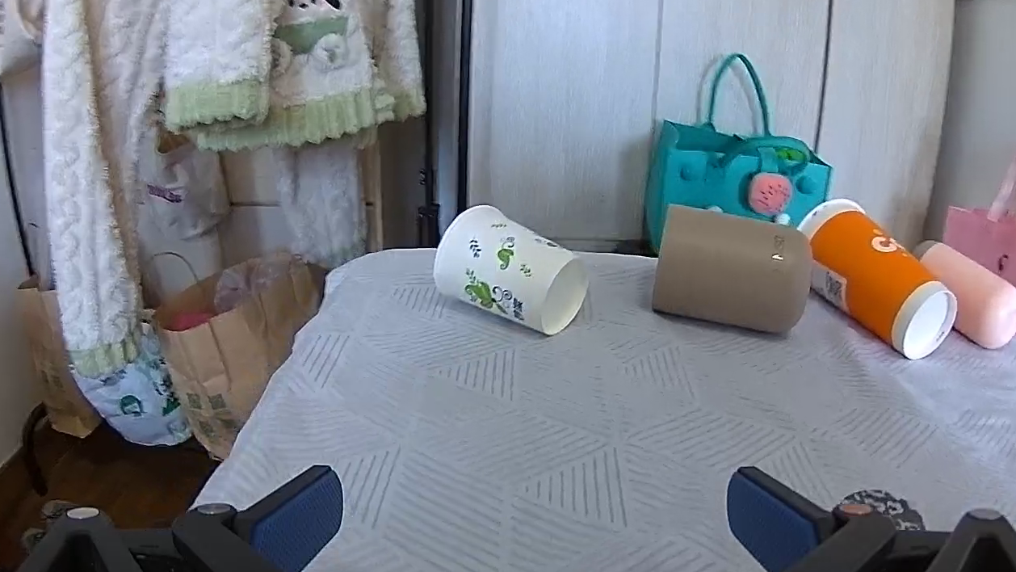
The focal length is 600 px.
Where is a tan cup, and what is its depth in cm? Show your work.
Pixel: (730, 279)
Edges: (723, 325), (744, 216)
Size in pixels = sqrt((744 - 723)^2 + (325 - 216)^2) = 111 px
Physical size ≈ 7.4 cm
Depth = focal length * physical size / size in pixels = 600 * 7.4 / 111 = 40.0 cm
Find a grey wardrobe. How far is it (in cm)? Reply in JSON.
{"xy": [682, 34], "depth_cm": 95.3}
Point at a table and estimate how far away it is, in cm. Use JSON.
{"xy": [521, 430], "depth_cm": 28.6}
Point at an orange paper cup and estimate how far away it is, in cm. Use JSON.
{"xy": [877, 288], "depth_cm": 38.1}
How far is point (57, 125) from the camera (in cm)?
56.5
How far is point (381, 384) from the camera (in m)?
0.312
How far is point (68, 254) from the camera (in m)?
0.630
